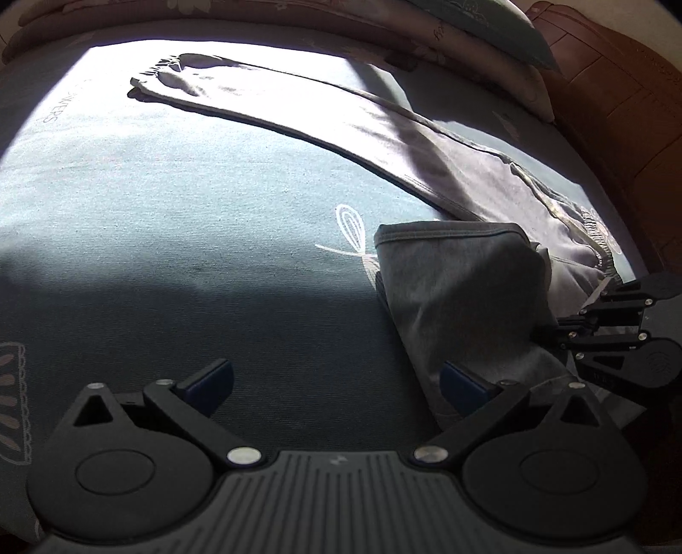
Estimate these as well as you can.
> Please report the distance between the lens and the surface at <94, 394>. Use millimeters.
~71 millimeters
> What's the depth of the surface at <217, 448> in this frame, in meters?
~0.062 meters
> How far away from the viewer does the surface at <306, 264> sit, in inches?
~10.4 inches
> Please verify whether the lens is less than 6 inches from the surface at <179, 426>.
yep
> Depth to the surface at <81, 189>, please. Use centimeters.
~22.5 centimeters
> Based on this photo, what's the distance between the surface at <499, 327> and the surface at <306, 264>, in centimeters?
~16.0 centimeters
